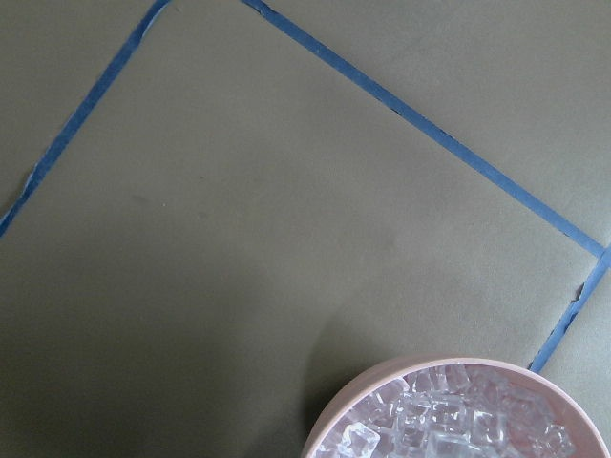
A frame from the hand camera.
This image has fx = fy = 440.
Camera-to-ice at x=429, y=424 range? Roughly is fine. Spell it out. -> Twelve inches.
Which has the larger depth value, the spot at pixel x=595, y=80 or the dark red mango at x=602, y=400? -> Not in the image.
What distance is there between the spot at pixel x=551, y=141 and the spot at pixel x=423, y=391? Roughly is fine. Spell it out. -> Nine inches.
